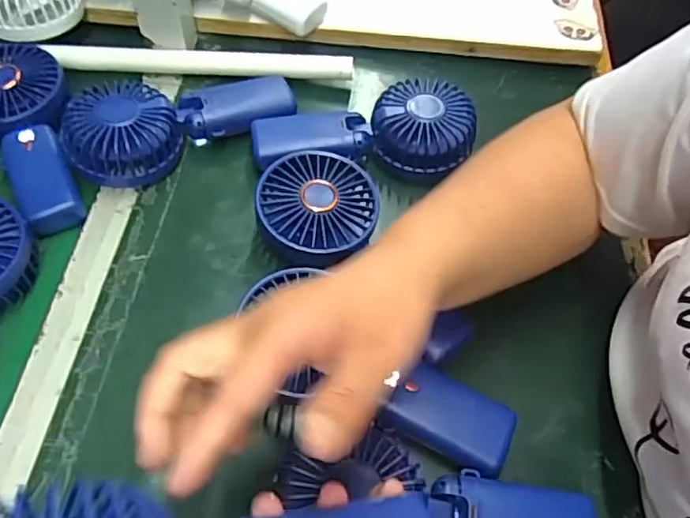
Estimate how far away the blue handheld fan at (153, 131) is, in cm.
49.2
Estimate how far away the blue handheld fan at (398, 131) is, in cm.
50.4
